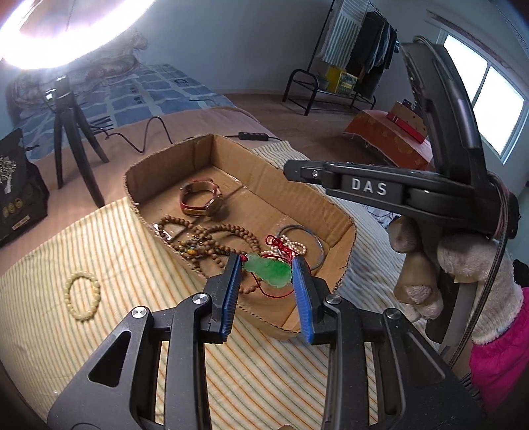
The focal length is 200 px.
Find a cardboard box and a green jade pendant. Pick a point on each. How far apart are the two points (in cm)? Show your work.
Cardboard box: pixel (261, 202), depth: about 30.8 cm
Green jade pendant: pixel (276, 272), depth: about 12.0 cm
Gap across the image: about 5.0 cm
Depth gap = 30.8 - 12.0 = 18.8 cm
Straight-line distance = sqrt(gap across the image^2 + depth gap^2) = sqrt(5.0^2 + 18.8^2) = 19.5 cm
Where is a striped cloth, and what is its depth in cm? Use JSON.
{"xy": [263, 382], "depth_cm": 14.7}
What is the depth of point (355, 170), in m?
0.090
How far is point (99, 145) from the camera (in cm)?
25.9
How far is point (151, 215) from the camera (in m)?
0.238
